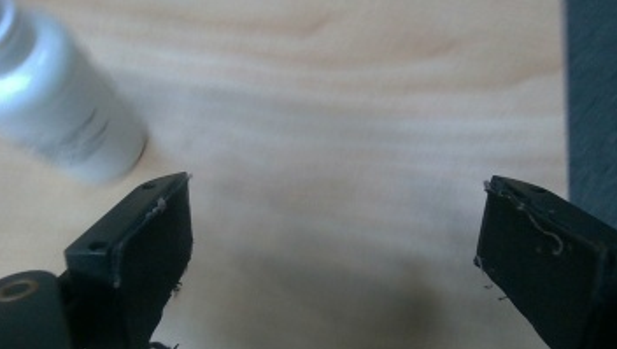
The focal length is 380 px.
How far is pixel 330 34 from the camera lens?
15.5 cm

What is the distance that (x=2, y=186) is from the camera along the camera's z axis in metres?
0.13

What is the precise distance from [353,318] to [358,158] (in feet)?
0.17

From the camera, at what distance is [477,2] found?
0.16 m

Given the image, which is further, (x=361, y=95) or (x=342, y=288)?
(x=361, y=95)

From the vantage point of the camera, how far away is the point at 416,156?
5.38 inches

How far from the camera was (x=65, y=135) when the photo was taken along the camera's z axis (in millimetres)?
99

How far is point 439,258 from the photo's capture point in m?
0.12

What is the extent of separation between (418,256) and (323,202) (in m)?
0.04

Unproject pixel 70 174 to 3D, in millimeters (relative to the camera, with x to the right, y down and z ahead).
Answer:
(-78, 0, 122)

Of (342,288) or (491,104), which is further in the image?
(491,104)

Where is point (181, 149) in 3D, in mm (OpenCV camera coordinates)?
(-45, -9, 135)

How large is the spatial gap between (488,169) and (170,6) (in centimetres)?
14.1

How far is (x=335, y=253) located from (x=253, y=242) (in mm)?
27

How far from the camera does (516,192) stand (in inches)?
3.32

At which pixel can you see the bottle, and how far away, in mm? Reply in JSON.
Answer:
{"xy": [32, 100], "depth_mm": 86}

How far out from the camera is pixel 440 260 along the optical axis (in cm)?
12.3

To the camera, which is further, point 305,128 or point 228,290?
point 305,128
